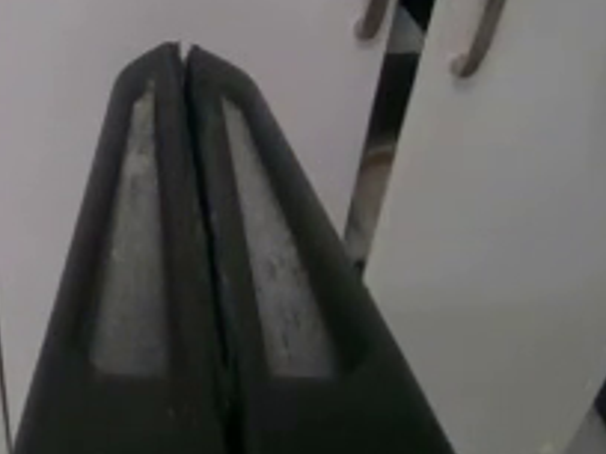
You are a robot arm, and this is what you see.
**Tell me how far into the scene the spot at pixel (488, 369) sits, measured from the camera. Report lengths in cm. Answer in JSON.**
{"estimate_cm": 78.5}

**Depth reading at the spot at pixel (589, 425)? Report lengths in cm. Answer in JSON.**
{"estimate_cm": 107.3}

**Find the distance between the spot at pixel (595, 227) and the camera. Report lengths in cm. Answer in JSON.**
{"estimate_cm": 68.4}

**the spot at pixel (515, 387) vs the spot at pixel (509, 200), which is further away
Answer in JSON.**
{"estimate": "spot at pixel (515, 387)"}

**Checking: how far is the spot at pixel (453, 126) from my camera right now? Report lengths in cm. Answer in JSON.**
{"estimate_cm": 58.7}

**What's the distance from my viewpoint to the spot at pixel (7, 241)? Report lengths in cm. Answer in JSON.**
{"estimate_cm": 56.0}

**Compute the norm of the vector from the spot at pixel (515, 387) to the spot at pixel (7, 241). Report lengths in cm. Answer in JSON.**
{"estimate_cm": 42.8}

